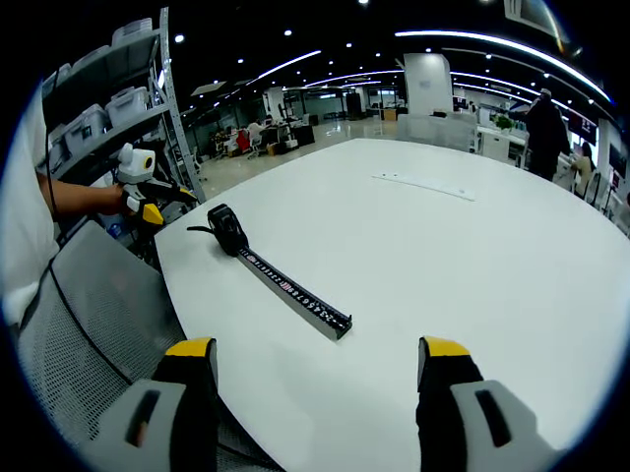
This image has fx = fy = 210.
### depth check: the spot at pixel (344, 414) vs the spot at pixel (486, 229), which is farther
The spot at pixel (486, 229)

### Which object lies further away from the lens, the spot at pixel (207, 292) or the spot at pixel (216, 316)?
The spot at pixel (207, 292)

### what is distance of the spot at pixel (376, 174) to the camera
58.1cm

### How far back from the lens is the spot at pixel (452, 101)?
401.1cm

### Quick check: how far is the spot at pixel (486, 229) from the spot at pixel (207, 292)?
51.6cm

